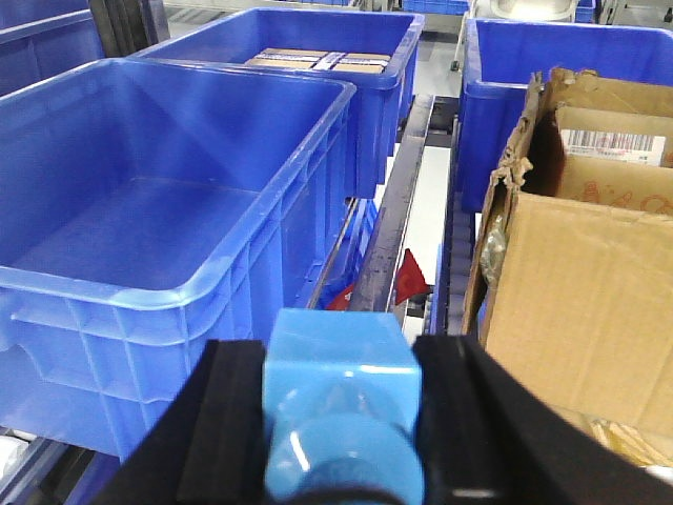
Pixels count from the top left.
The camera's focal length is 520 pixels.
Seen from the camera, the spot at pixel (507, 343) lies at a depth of 0.34 metres.
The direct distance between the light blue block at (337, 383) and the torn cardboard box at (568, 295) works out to 0.25 metres.
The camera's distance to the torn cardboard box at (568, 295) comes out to 0.31 metres.
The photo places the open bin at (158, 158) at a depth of 0.69 metres.
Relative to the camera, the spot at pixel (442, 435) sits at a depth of 0.09 metres.
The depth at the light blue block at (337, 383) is 0.09 metres.
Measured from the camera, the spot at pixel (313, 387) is 0.09 metres away.
